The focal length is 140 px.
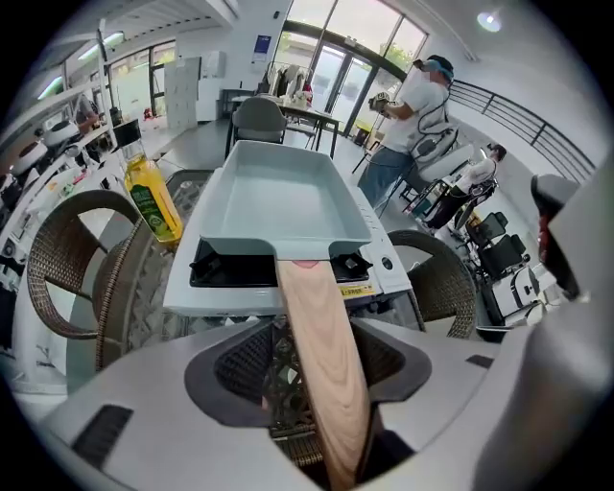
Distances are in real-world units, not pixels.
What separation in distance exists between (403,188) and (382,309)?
3.044 metres

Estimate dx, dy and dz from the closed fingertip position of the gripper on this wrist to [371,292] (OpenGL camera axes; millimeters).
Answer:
(76, -7, -71)

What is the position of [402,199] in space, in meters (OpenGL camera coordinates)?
(1.648, 0.848, -2.233)

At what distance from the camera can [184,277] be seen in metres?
0.123

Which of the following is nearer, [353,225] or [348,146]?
[353,225]

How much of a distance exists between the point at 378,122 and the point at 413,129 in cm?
439.0

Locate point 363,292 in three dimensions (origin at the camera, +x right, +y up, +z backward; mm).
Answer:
(71, -58, -178)

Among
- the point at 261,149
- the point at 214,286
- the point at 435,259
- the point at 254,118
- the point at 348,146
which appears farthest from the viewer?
the point at 348,146

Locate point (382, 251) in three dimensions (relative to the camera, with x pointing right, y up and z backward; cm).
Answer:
(12.5, -0.6, -23.1)

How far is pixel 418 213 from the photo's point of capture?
2.076 metres

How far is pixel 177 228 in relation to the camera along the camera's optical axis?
0.209 meters

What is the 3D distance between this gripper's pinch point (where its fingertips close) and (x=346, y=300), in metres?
0.070

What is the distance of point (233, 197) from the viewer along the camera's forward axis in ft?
0.595

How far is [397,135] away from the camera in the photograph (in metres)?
0.717

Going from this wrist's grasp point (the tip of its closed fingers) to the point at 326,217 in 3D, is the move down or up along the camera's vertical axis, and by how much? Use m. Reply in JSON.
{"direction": "up", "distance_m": 0.097}

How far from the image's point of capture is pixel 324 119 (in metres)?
1.155

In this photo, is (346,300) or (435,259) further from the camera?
(435,259)

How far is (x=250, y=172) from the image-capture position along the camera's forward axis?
0.699 ft

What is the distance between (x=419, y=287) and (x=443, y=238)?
2.554 meters

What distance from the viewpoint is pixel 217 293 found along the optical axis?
0.413 feet

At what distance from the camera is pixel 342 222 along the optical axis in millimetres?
199

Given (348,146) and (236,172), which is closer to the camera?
(236,172)

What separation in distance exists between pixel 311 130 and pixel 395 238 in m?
1.822

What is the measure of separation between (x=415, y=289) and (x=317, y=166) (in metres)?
0.716

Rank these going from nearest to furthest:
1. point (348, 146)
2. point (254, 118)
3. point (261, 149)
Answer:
point (261, 149) < point (254, 118) < point (348, 146)

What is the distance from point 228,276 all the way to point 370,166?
1194 mm

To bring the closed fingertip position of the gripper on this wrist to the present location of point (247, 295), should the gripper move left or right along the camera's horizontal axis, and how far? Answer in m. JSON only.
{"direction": "left", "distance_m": 0.069}
